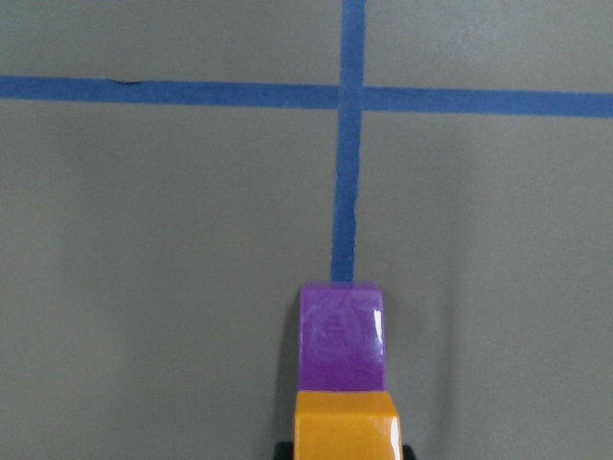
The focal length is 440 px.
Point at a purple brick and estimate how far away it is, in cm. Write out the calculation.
Pixel: (341, 313)
Edge pixels: (300, 336), (383, 336)
Size in pixels = 383 − 300 = 83 px
Physical size ≈ 3.0 cm
Depth = focal length × physical size / size in pixels = 440 × 3.0 / 83 = 15.9 cm
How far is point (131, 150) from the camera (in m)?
0.192
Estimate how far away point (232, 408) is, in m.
0.192
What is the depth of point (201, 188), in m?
0.191
